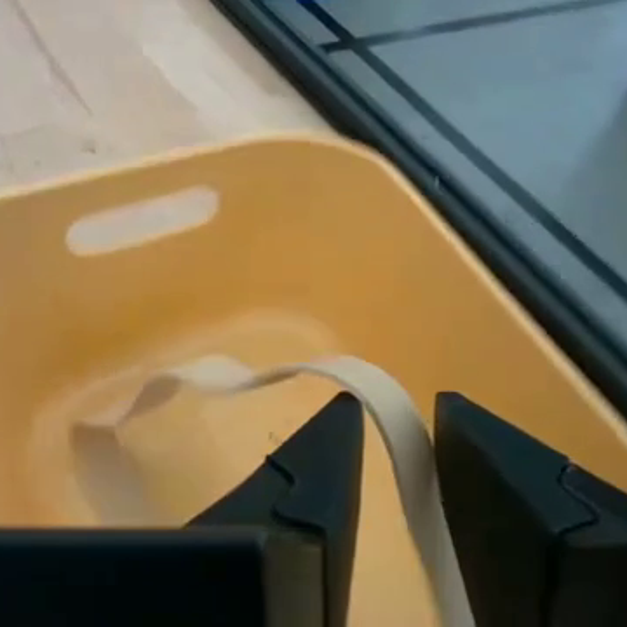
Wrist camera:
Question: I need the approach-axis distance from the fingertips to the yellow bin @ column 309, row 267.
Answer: 10.7 cm

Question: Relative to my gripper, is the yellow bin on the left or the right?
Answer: left

